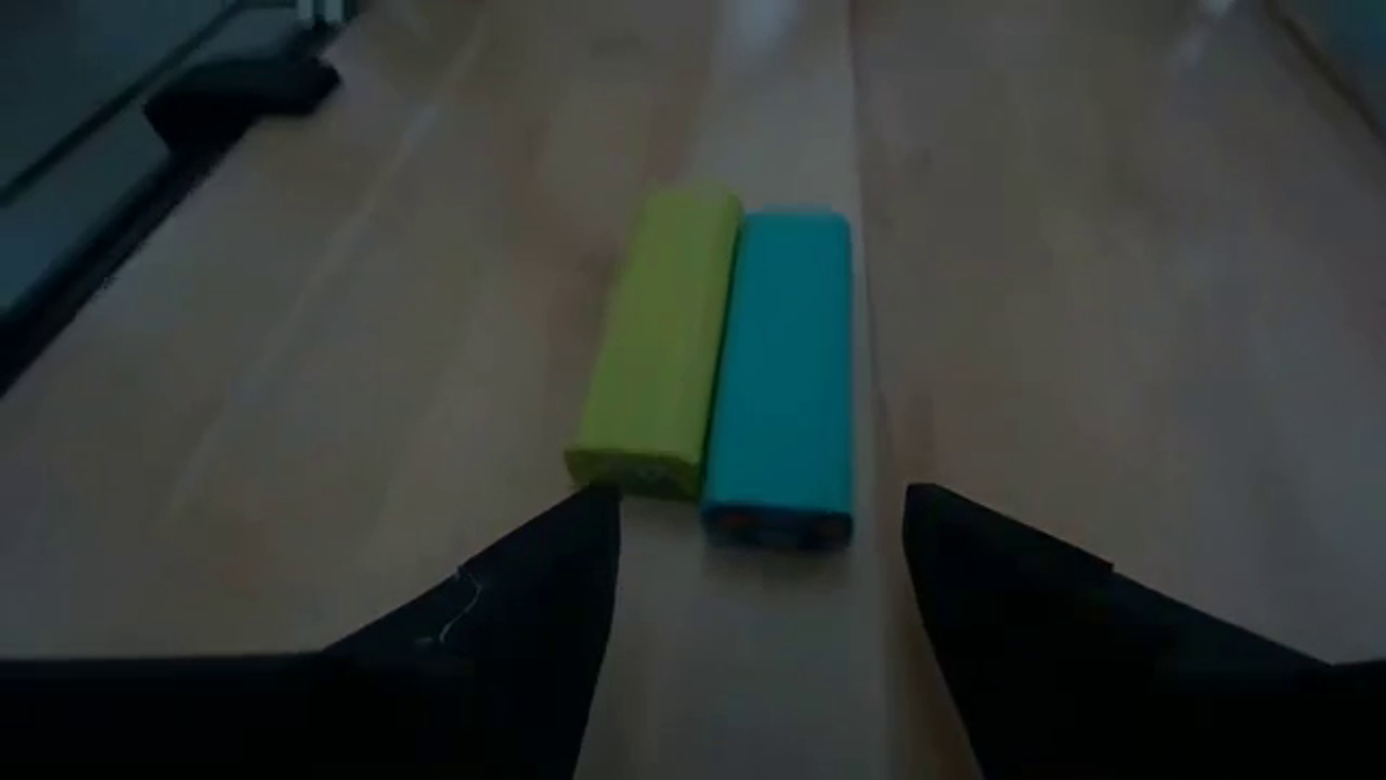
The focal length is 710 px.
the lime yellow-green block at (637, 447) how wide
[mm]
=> About 23 mm.
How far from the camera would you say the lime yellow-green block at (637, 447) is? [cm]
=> About 12.1 cm.
